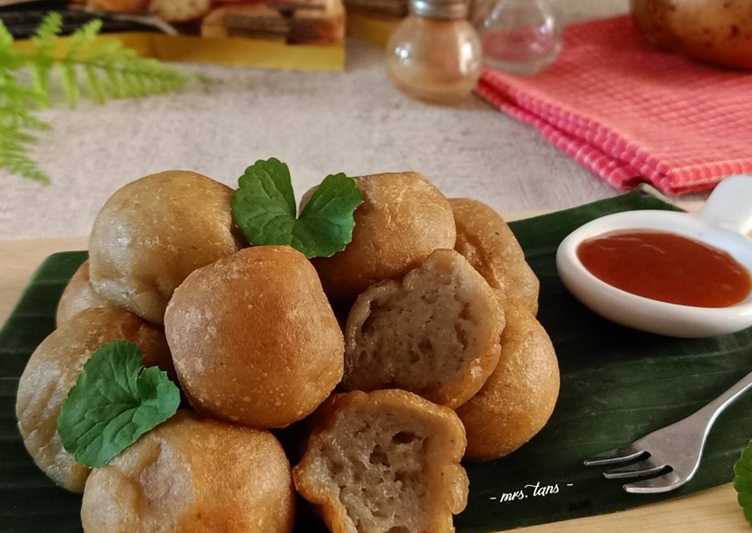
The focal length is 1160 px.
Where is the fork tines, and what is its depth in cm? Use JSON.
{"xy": [635, 470], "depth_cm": 28.1}
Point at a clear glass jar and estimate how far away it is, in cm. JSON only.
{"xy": [434, 58], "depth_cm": 50.9}
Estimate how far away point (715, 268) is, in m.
0.35
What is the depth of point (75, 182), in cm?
46.5
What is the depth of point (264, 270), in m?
0.25
